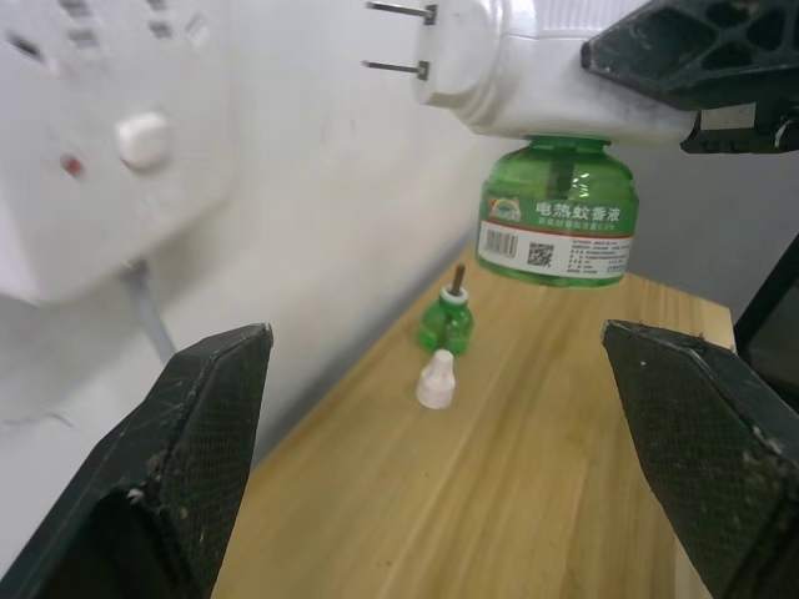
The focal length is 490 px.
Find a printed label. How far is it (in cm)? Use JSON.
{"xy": [558, 255], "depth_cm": 13.5}
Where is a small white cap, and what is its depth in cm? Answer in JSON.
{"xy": [437, 381], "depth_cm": 32.2}
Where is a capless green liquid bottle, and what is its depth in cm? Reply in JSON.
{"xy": [558, 206], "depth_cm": 13.0}
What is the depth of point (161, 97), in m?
0.137
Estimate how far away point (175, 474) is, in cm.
6.1
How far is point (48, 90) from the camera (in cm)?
10.5
